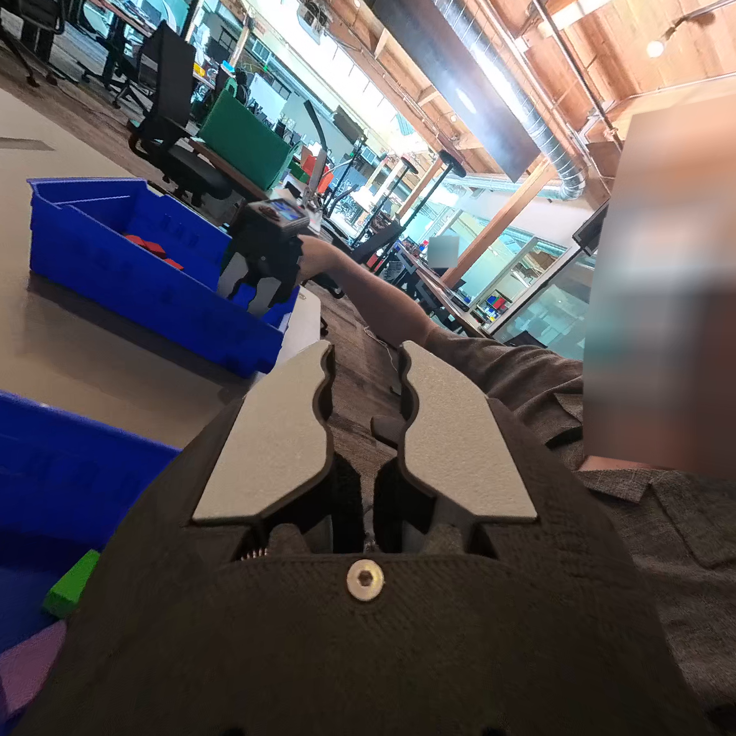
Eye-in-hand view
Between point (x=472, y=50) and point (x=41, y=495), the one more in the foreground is point (x=41, y=495).
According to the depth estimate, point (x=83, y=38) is 4.5 m from the camera.
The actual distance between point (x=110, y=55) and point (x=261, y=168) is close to 3.7 m.
